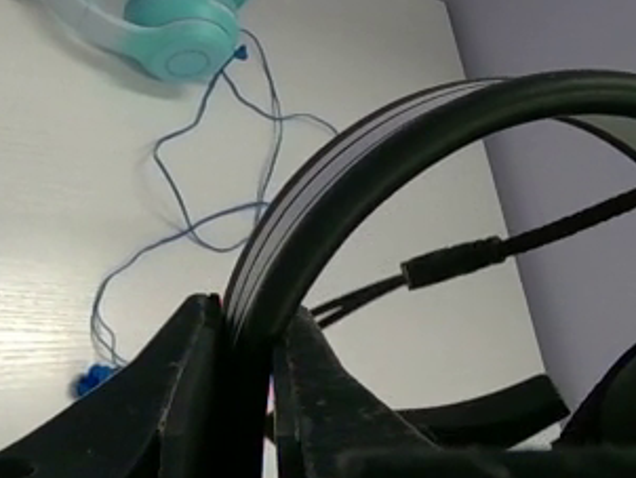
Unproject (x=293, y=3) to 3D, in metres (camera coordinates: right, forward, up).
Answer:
(-0.024, 0.801, 0.230)

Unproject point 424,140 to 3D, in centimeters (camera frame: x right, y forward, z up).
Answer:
(1.6, 12.5, 1.5)

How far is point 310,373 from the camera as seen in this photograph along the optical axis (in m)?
0.10

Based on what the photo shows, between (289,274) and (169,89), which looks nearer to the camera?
(289,274)

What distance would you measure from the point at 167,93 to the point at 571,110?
543 mm

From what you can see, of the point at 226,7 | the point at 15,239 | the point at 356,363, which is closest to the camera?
the point at 15,239

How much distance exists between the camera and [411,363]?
73.4cm

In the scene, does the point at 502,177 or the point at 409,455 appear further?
the point at 502,177

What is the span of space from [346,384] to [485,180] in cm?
85.4

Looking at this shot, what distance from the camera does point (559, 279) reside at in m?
0.90

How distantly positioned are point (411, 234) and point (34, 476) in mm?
740

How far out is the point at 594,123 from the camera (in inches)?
5.92

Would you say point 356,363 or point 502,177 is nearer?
point 356,363

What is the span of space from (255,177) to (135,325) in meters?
0.18

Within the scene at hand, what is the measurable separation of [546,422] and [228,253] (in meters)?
0.34

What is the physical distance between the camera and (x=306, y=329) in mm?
125

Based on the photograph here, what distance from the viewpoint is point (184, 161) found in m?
0.63

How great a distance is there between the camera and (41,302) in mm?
509

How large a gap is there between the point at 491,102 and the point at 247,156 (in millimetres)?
562

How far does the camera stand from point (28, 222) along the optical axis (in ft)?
1.71

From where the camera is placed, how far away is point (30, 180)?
0.53 m

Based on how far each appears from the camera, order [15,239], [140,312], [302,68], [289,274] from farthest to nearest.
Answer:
[302,68] > [140,312] > [15,239] > [289,274]

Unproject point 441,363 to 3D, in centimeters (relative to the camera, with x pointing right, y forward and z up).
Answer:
(11.2, 76.3, -11.4)
